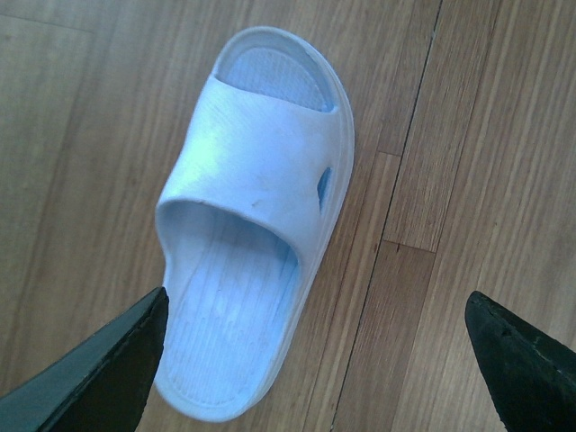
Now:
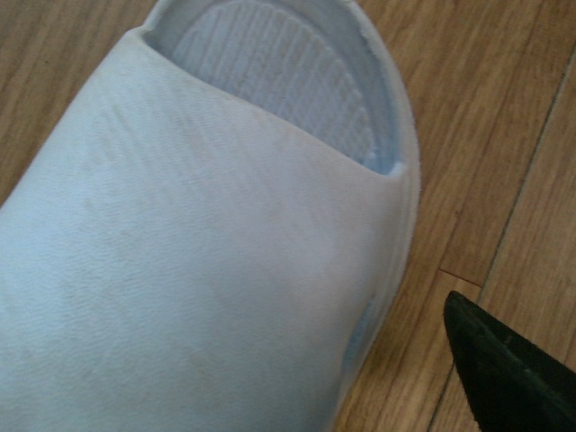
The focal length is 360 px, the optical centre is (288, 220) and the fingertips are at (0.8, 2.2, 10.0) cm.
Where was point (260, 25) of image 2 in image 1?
[262, 59]
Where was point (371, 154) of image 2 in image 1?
[324, 105]
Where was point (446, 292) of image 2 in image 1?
[383, 162]
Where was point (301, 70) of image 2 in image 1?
[284, 74]
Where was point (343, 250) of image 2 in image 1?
[308, 142]
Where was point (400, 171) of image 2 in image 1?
[335, 110]
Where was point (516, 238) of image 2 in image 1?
[417, 128]
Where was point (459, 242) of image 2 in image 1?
[386, 135]
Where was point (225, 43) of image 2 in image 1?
[248, 70]
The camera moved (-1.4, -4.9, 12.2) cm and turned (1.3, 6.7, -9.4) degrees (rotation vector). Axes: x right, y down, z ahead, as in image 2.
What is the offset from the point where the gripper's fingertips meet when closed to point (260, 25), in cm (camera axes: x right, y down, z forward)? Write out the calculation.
Match in image 1: (262, 59)
Lens distortion: small, but the shift is too small to rely on once the turn is undone
Depth: about 8.7 cm
Right of the camera = (x - centre x) * depth / focal length = (260 - 288) * 8.7 / 360 = -0.7 cm
Down from the camera = (y - centre y) * depth / focal length = (25 - 220) * 8.7 / 360 = -4.7 cm
From the fingertips = (right, down, depth) - fingertips = (-0.7, -4.7, 8.7) - (0.8, 2.2, 10.0) = (-1.5, -6.9, -1.3) cm
Would the fingertips close on that exact spot? no
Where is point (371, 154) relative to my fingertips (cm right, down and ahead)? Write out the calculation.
Match in image 1: (324, 105)
Lens distortion: small
Without the rotation = (324, 105) rotated by (-1.3, -6.7, 9.4) degrees = (299, 119)
Shift in x = 299 - 371 = -72 px
Pixels from centre = 299 - 288 = 11 px
Depth = (focal length * move right - pixels from centre * move ahead) / shift = (360 * (-1.4) - 11 * 12.2) / (-72) = (-504 - 134.2) / (-72) = -638.2 / (-72) = 8.9 cm
Right of the camera = (x - centre x) * depth / focal length = (371 - 288) * 8.9 / 360 = 2.1 cm
Down from the camera = (y - centre y) * depth / focal length = (154 - 220) * 8.9 / 360 = -1.6 cm
From the fingertips = (right, down, depth) - fingertips = (2.1, -1.6, 8.9) - (0.8, 2.2, 10.0) = (1.3, -3.8, -1.1) cm
Would the fingertips close on that exact spot? no
